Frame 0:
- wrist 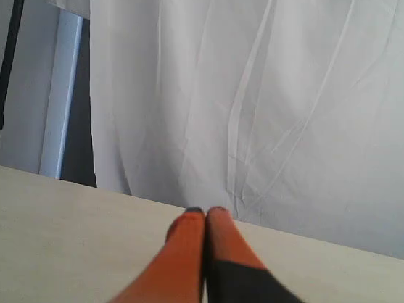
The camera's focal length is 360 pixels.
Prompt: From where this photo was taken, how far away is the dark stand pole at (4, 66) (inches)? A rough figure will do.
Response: 31 inches.

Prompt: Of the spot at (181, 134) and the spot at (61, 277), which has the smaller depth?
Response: The spot at (61, 277).

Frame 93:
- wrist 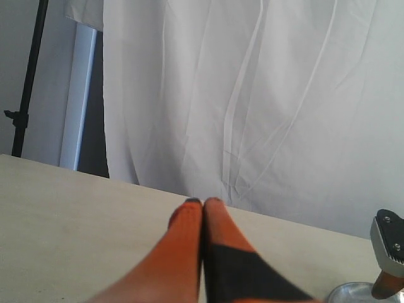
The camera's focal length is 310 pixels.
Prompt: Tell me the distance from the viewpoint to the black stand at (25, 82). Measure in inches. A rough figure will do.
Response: 31 inches.

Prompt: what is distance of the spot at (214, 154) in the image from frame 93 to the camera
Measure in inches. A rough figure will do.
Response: 30 inches.

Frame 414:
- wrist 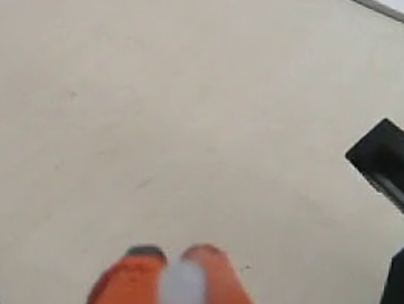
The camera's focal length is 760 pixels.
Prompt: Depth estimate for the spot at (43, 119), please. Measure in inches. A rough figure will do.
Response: 22 inches.

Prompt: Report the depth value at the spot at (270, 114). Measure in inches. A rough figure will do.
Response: 25 inches.

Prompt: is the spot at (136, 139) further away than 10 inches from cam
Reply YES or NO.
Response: YES.

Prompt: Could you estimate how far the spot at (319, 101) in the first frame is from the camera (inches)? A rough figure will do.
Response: 29 inches.

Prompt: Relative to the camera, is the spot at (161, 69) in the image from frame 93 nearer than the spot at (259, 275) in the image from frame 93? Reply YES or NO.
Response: NO.

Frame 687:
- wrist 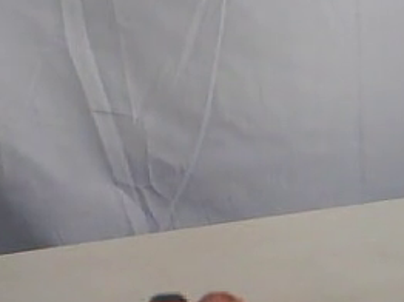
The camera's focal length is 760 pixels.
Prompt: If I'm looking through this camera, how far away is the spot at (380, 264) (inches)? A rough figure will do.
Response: 24 inches.

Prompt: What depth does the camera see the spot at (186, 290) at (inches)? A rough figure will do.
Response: 23 inches.

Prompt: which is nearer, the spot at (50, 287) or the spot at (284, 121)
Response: The spot at (50, 287).

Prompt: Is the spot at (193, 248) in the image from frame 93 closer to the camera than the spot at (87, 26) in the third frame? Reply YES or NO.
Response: YES.

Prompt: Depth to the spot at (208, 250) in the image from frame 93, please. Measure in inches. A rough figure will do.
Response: 4 inches.

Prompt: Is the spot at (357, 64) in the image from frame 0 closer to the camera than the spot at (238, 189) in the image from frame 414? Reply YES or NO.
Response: NO.

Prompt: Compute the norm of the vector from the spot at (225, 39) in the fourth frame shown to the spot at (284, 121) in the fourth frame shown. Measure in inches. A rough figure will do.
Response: 4 inches.

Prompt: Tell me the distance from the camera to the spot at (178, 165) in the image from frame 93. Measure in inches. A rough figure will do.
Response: 30 inches.

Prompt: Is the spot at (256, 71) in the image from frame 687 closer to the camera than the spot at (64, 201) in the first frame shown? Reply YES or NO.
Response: NO.

